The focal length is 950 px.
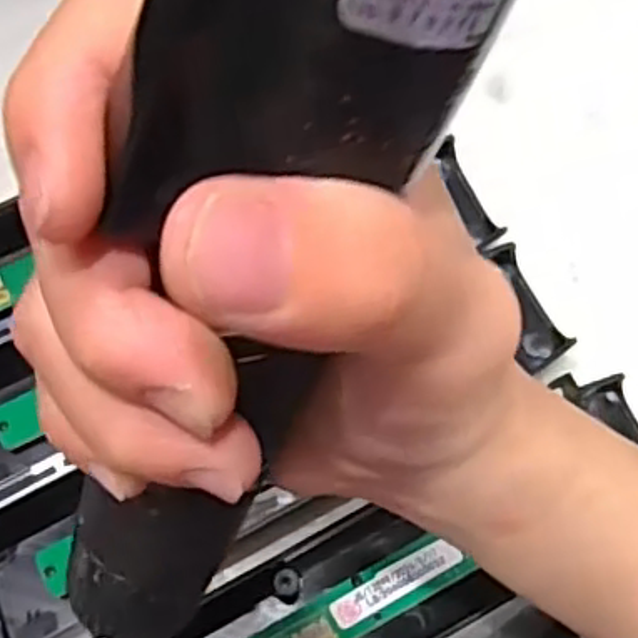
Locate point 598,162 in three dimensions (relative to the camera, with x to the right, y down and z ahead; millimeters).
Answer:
(119, -65, 412)

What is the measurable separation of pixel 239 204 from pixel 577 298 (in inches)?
11.12

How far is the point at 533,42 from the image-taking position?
44.2 centimetres

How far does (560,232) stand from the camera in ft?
1.26

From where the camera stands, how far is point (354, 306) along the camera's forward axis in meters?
0.12

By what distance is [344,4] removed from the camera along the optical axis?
11.1cm

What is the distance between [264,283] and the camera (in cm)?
11.5

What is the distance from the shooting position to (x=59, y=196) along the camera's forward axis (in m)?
0.13

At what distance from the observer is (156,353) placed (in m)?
0.14

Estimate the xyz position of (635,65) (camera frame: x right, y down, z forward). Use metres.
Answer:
(0.141, -0.110, 0.436)

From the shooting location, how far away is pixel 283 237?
0.12 metres

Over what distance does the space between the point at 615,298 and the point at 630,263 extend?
1.8 centimetres

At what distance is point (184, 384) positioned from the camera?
0.465ft

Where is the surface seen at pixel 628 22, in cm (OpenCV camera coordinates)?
(13.9, -13.1, 44.5)
